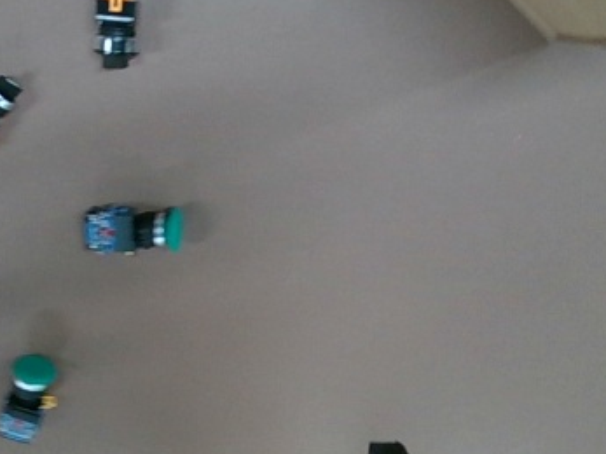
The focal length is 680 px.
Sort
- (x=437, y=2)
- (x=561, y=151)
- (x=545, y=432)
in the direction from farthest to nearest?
(x=545, y=432), (x=561, y=151), (x=437, y=2)

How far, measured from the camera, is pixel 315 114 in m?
0.56

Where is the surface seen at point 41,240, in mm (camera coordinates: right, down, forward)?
(-229, 12, 567)

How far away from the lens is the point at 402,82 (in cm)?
55.9

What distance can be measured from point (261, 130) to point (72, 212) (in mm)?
176

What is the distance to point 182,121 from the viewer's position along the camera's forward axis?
54.9cm

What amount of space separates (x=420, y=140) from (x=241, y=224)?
0.17 meters

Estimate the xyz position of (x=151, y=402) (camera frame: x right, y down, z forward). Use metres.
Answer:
(-0.144, 0.166, 0.629)

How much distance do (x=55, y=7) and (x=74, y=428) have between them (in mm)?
388

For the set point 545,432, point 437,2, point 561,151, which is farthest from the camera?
point 545,432

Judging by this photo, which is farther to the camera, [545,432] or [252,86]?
[545,432]

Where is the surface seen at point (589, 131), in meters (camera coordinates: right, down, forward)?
(0.234, -0.079, 0.589)

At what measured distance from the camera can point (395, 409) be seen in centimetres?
65.7

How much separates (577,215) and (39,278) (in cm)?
47.2

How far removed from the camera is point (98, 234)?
544 mm

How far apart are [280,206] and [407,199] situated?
109 millimetres

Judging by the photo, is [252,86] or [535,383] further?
[535,383]

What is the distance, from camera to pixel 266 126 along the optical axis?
0.56 meters

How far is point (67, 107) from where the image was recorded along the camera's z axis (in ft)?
1.75

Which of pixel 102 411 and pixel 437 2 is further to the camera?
pixel 102 411

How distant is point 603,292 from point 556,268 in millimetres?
51

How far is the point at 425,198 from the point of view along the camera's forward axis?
1.945 ft

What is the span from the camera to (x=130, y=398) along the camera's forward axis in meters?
0.63
